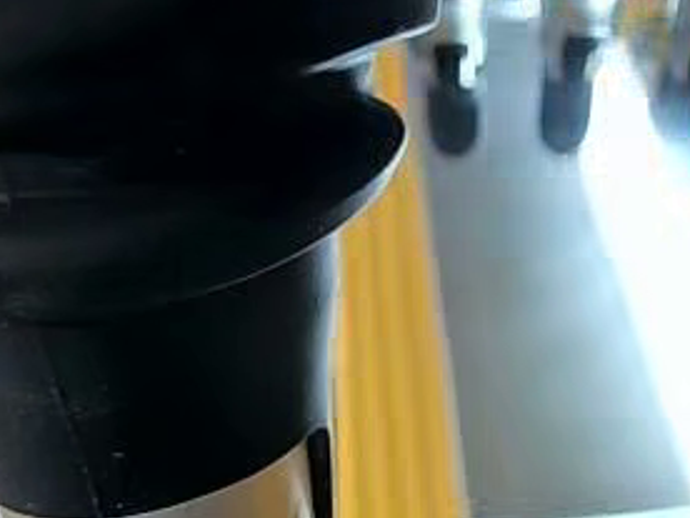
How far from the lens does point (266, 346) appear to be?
63 mm

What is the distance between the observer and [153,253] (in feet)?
0.183

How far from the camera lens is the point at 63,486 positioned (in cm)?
6.5

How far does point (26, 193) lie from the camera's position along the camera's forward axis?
0.056 meters

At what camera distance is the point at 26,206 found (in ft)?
0.184

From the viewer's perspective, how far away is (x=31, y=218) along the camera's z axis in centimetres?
5.6

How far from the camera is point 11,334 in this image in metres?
0.059
